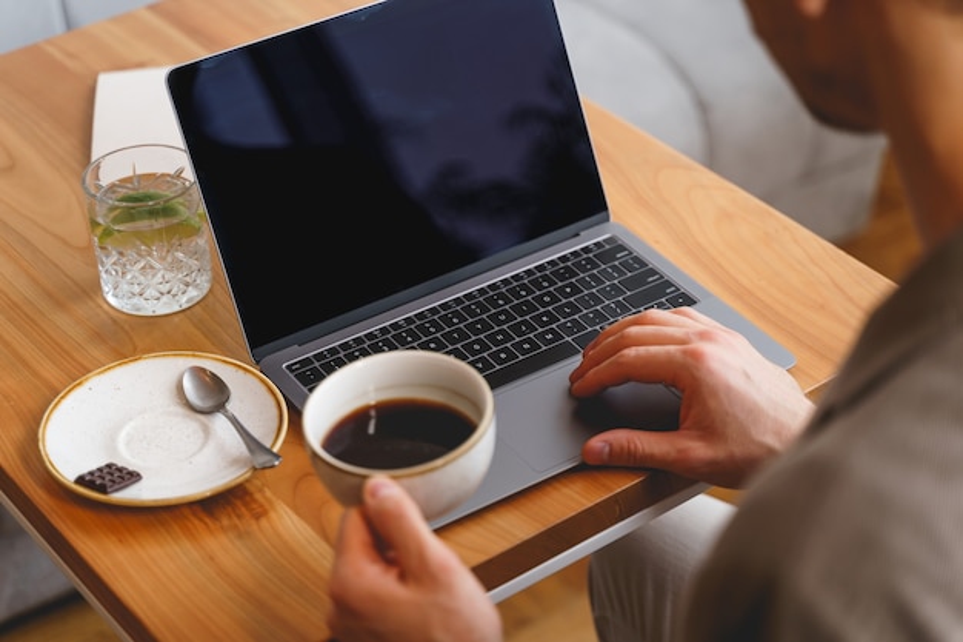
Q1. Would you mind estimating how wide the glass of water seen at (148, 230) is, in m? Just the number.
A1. 0.07

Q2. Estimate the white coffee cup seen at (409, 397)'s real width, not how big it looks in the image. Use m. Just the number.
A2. 0.10

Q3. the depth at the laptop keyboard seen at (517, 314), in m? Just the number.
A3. 1.35

